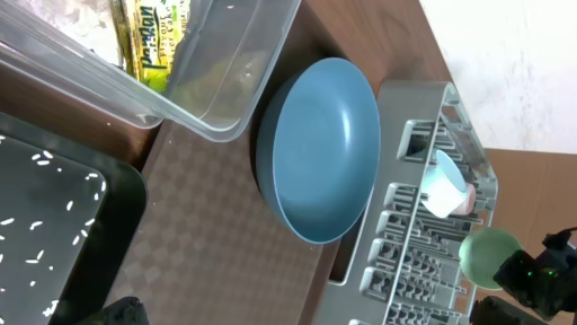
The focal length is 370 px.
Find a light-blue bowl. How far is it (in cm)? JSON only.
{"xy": [319, 135], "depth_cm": 44.7}
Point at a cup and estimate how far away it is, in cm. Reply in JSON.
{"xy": [444, 187], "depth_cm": 55.7}
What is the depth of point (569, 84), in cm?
71.0
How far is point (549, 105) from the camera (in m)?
0.791
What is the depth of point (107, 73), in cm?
16.0
